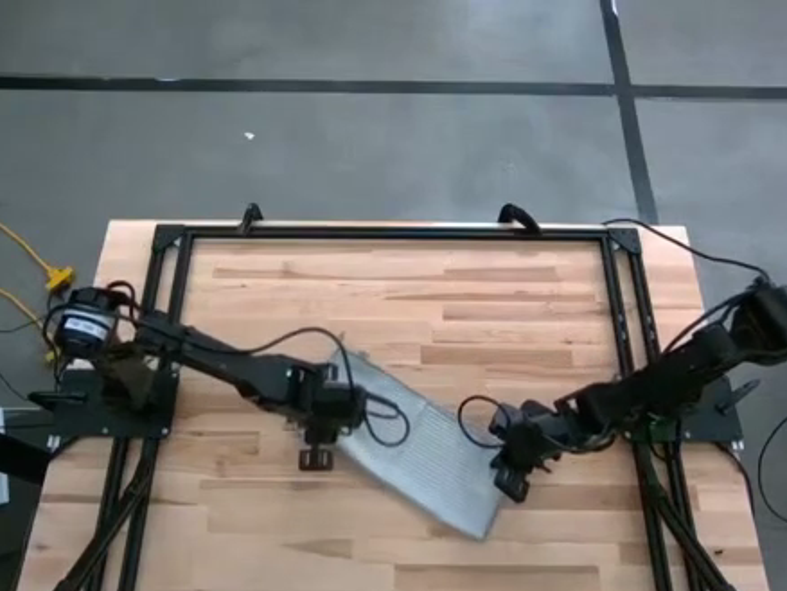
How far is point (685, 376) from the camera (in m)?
0.72
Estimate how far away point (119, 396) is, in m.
0.89
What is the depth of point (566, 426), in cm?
82.1
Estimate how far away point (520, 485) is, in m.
0.89
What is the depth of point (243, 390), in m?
0.79
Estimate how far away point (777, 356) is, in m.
0.67
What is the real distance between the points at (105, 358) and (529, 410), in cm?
66.2
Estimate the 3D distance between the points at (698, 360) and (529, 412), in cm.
32.3
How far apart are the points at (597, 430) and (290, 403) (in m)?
0.43
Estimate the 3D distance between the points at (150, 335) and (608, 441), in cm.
62.7
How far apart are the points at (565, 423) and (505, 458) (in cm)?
15.3
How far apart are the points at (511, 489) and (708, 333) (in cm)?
36.4
